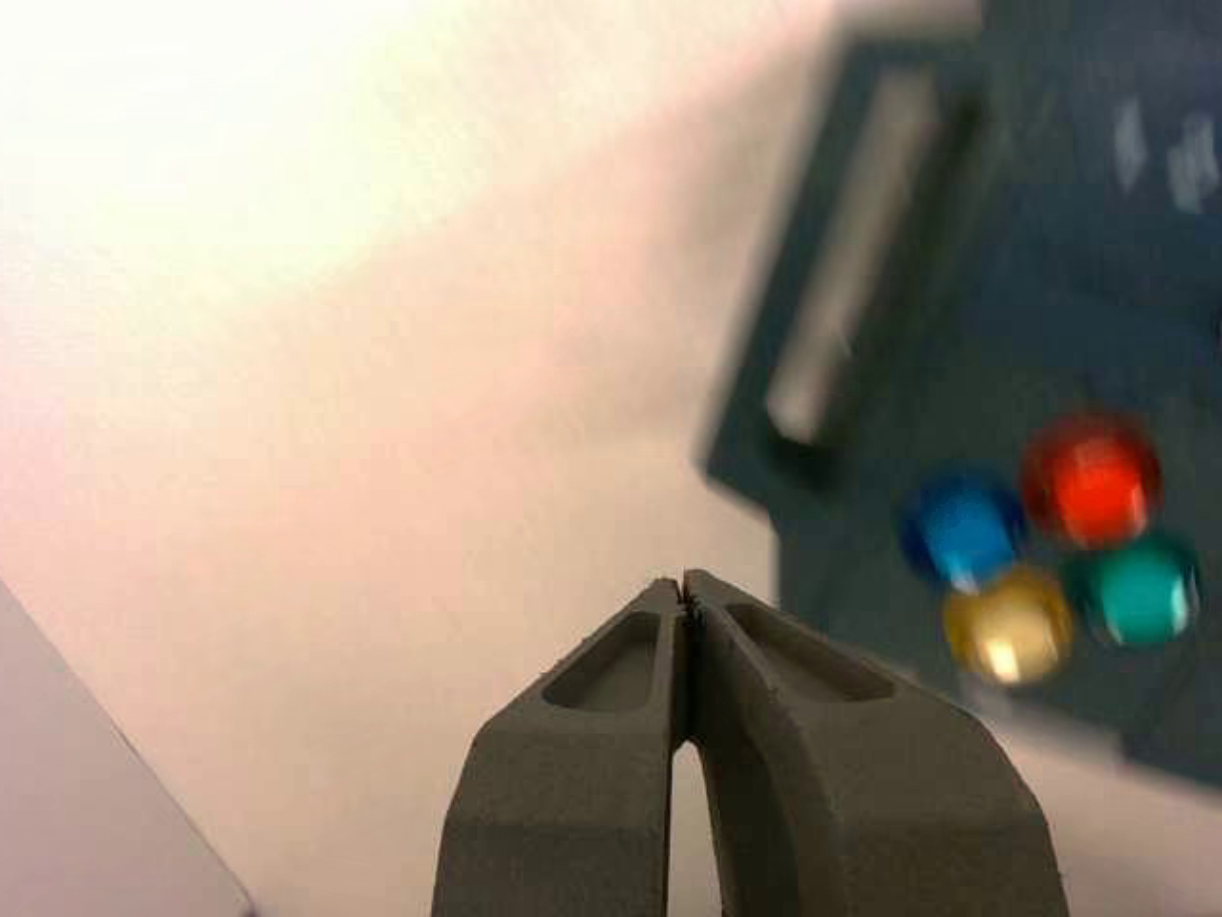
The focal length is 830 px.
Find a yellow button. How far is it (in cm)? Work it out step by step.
Pixel: (1009, 625)
Edges: (954, 651), (1067, 606)
Size in pixels = √((1067 - 954)² + (651 - 606)²) = 122 px
True size ≈ 3.3 cm
Depth = focal length × true size / size in pixels = 830 × 3.3 / 122 = 22.5 cm
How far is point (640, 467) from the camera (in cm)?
33.2
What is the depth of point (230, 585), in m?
0.40
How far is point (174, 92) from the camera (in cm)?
29.7
